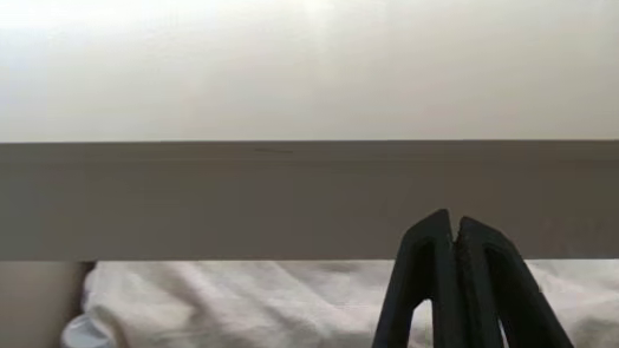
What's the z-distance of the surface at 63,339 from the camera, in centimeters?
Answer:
79
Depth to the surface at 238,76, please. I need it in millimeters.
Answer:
533
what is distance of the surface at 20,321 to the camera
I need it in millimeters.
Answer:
755
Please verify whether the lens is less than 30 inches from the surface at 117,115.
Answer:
yes
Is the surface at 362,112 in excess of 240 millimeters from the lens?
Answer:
yes
